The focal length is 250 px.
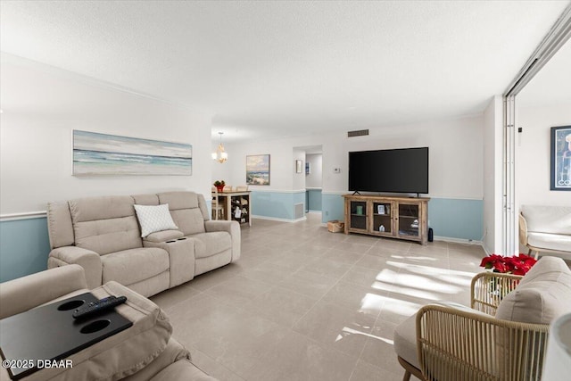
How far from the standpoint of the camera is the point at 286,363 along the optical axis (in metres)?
1.71

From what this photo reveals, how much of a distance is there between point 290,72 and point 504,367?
9.17 ft

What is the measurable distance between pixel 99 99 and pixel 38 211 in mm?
1423

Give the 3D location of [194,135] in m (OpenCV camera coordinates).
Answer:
(-1.50, -0.92, 4.23)

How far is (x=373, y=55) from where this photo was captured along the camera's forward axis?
94.9 inches

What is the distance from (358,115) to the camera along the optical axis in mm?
4613

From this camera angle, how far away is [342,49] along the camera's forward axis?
230 centimetres

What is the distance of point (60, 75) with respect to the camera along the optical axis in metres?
2.76

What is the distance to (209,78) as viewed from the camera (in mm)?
2932

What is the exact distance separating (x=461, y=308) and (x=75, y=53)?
369cm

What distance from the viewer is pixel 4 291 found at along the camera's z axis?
146cm

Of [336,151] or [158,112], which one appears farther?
[336,151]

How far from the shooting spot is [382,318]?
7.34 ft

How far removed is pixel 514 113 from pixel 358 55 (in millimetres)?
2527

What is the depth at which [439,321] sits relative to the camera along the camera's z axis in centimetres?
122

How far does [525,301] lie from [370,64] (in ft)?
7.67

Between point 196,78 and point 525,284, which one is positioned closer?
point 525,284

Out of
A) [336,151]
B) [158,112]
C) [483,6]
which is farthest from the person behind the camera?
[336,151]

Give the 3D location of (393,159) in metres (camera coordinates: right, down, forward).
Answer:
(2.16, -0.62, 5.09)

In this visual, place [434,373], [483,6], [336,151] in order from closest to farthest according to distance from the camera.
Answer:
[434,373], [483,6], [336,151]

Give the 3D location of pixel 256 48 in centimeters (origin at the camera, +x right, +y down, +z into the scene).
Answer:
(-26, -127, 228)

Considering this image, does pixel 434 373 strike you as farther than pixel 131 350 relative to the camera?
Yes

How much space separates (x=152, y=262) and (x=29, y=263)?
1240 millimetres
